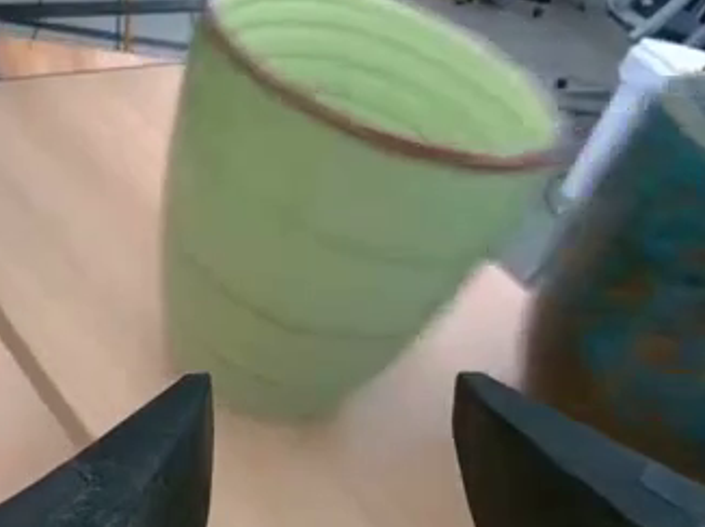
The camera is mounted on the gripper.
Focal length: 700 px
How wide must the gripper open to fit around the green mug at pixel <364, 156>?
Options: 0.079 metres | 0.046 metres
0.079 metres

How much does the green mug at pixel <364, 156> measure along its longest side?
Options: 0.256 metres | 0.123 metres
0.123 metres

